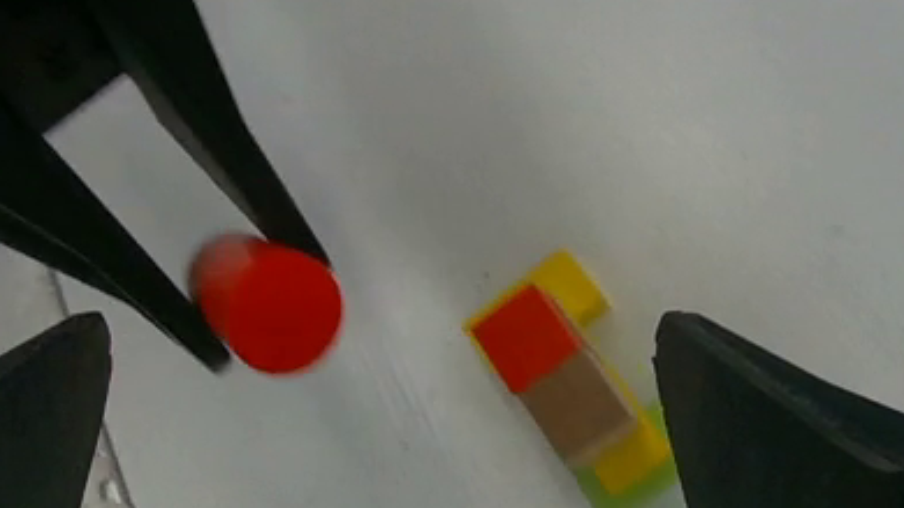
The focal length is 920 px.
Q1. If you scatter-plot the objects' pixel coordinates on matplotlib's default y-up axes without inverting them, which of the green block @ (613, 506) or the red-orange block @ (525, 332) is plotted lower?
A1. the red-orange block

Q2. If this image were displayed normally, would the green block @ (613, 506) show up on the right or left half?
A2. right

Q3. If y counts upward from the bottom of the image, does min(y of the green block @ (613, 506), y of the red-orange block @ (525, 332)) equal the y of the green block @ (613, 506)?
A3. yes

